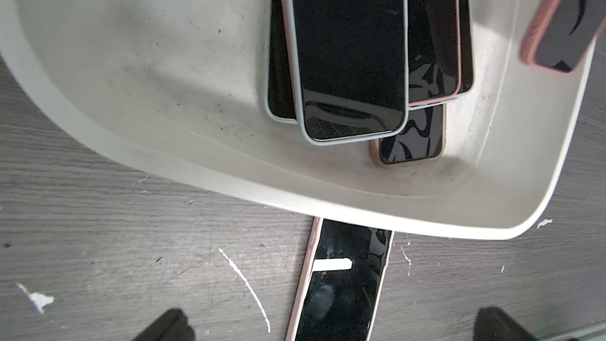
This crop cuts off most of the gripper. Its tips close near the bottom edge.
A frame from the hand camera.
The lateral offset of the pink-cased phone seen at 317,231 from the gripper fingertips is 0.5 cm left.
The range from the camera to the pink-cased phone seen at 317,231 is 23.8 cm.
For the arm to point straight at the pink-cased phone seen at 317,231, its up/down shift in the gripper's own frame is 6.9 cm down.
